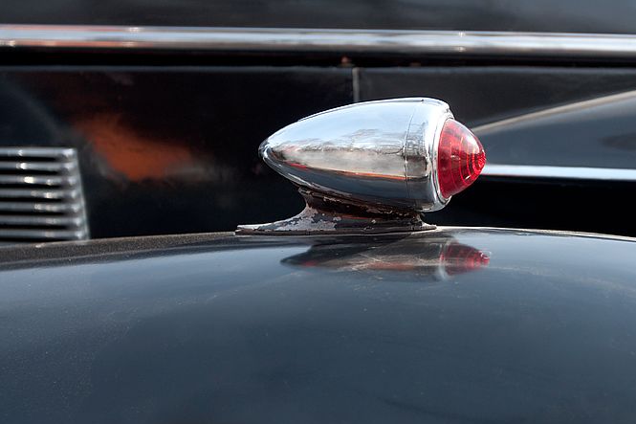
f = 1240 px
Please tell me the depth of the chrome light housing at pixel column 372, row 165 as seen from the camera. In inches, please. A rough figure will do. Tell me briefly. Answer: Around 31 inches.
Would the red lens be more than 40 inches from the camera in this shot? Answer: no
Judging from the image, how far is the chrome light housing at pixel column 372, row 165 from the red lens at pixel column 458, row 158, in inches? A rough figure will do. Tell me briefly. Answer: Approximately 2 inches.
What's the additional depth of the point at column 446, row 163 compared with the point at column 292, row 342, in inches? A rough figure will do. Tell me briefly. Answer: 6 inches farther.
